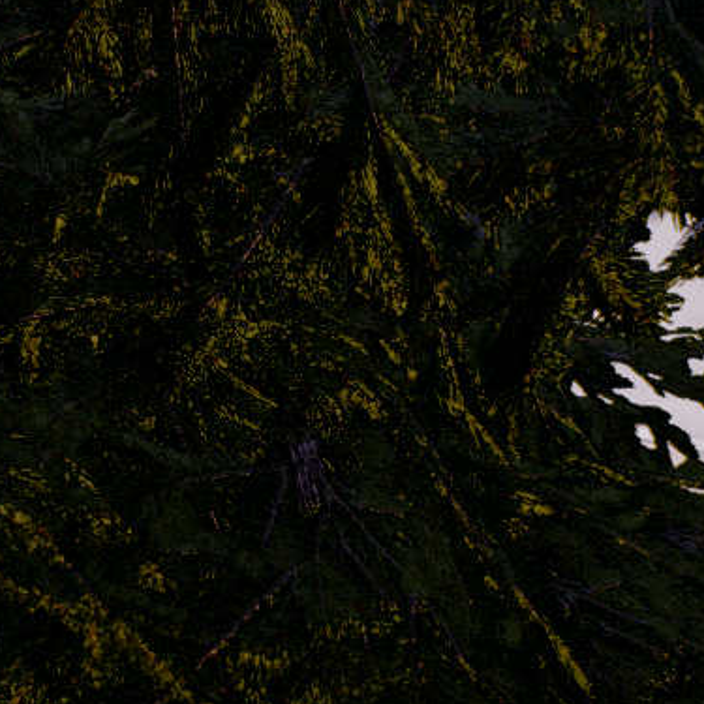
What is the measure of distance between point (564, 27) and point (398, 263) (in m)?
0.74

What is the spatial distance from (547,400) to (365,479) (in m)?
1.36

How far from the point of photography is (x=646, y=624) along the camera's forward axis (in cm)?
134

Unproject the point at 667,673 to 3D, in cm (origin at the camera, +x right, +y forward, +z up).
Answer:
(61, 125, -64)

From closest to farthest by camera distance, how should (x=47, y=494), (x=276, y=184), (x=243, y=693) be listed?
1. (x=243, y=693)
2. (x=47, y=494)
3. (x=276, y=184)

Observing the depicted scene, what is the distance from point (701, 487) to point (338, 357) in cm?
205

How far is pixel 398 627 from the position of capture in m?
0.88

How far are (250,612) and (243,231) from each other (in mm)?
934

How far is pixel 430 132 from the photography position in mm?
1244

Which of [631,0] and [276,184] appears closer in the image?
[631,0]

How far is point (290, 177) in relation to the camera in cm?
157

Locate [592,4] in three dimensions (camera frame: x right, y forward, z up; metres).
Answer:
(0.39, 1.16, 0.59)

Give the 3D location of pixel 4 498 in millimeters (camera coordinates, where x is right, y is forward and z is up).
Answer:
(-454, 711, -192)

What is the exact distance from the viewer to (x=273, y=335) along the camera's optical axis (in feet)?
4.29

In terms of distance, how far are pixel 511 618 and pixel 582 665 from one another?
237mm

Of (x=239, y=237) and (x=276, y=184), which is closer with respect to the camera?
(x=239, y=237)

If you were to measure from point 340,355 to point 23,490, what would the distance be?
759mm

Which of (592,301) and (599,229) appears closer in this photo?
(592,301)

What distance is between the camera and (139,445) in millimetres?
918

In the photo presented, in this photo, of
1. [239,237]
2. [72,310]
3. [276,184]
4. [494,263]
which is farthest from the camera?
[494,263]

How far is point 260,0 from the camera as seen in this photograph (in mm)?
873

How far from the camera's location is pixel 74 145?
1.40 meters

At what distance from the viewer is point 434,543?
1089 mm
